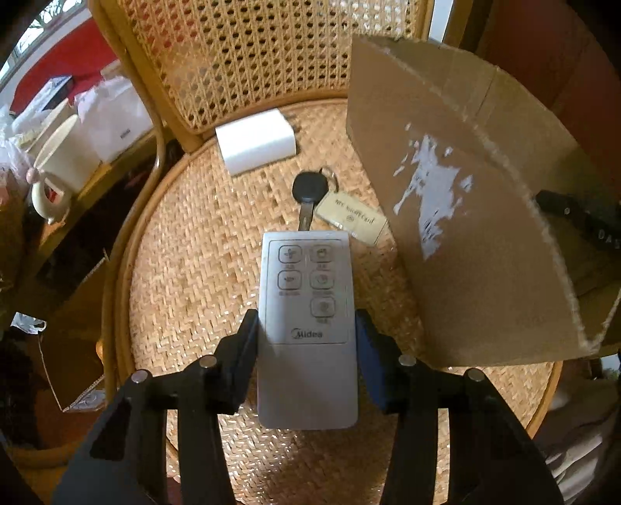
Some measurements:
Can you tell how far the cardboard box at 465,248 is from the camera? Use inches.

4 inches

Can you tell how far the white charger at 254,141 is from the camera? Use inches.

7 inches

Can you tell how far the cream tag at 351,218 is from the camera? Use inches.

7 inches

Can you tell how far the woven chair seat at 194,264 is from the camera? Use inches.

7 inches

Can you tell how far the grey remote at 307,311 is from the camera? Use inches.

5 inches

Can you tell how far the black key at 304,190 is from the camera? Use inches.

7 inches

